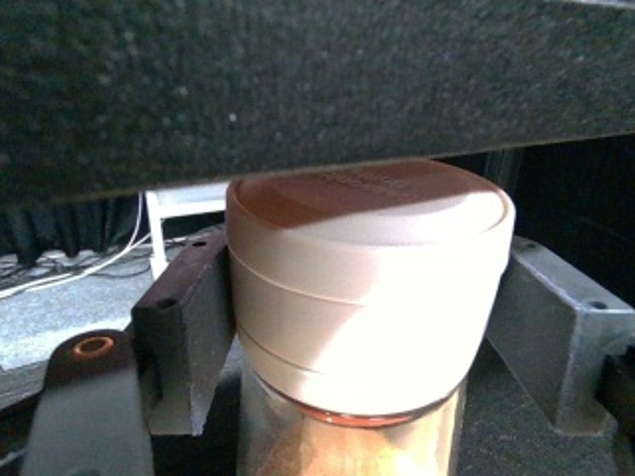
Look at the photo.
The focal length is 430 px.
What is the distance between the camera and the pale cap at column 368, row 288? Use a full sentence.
From the look of it, the pale cap at column 368, row 288 is 0.066 m from the camera.
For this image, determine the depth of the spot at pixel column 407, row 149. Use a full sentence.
From the lens, the spot at pixel column 407, row 149 is about 0.061 m away.
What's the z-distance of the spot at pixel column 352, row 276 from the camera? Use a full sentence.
From the lens, the spot at pixel column 352, row 276 is about 0.066 m away.
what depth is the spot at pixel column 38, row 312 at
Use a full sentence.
From the look of it, the spot at pixel column 38, row 312 is 1.526 m from the camera.
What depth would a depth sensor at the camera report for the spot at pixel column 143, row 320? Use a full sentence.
The distance between the lens and the spot at pixel column 143, row 320 is 0.069 m.
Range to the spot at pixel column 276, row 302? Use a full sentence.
The spot at pixel column 276, row 302 appears at a camera distance of 0.073 m.
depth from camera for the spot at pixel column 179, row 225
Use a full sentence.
The spot at pixel column 179, row 225 has a depth from the camera of 2.065 m.
